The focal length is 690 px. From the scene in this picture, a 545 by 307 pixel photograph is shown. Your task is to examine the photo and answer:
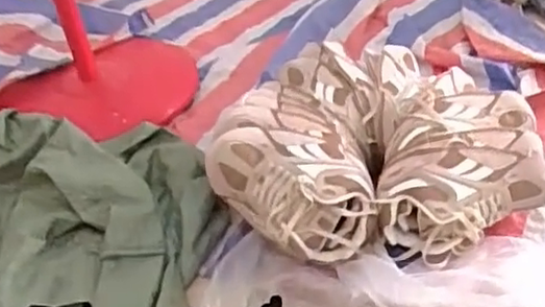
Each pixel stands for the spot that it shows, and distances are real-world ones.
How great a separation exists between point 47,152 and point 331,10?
30.19 inches

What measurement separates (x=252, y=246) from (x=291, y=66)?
34.4 cm

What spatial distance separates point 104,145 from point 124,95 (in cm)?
24.8

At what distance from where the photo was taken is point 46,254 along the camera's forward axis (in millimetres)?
1075

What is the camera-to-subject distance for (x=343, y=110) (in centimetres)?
106.8

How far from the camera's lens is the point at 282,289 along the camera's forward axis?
95.0 cm

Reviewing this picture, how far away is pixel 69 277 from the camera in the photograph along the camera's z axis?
103.3cm

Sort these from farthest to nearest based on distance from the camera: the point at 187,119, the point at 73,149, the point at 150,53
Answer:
the point at 150,53 → the point at 187,119 → the point at 73,149

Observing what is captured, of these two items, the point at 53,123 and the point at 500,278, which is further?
the point at 53,123

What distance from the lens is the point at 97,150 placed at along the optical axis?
119.1 cm

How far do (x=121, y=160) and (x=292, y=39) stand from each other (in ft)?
1.81

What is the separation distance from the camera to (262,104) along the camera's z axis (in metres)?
1.08

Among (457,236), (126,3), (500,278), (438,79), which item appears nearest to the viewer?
(500,278)

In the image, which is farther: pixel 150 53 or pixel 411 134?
pixel 150 53

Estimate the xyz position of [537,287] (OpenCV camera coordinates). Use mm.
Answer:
(327, 166, 814)

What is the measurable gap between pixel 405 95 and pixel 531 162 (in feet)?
0.73

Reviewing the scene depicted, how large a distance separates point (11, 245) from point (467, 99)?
27.96 inches

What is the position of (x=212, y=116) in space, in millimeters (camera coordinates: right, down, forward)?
(-114, -72, 1389)

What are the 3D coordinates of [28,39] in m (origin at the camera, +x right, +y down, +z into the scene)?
(-0.606, -0.289, 1.868)

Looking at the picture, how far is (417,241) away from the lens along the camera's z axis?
37.73 inches

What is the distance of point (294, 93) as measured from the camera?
3.644ft

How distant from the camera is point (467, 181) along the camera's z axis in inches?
35.74

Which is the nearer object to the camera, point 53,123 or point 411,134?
point 411,134
